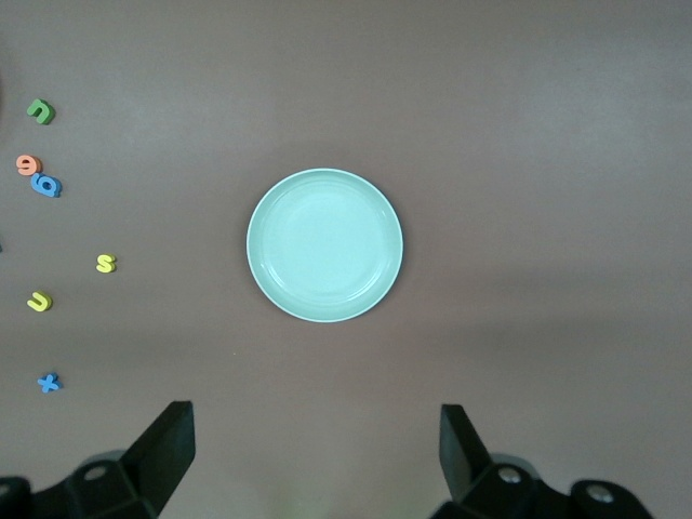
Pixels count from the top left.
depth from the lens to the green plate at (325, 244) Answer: 21.7 in
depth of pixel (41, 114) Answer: 20.5 in
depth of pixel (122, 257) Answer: 22.2 in
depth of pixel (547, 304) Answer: 22.4 in
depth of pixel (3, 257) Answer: 22.2 in
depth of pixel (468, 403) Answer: 23.6 in
